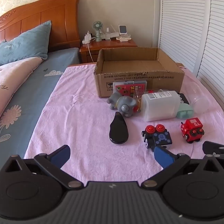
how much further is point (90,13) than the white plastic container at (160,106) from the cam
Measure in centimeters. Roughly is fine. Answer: approx. 76 cm
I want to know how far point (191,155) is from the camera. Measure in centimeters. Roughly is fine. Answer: approx. 22 cm
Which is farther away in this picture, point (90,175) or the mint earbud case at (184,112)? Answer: the mint earbud case at (184,112)
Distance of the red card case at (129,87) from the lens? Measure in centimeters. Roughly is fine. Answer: approx. 33 cm
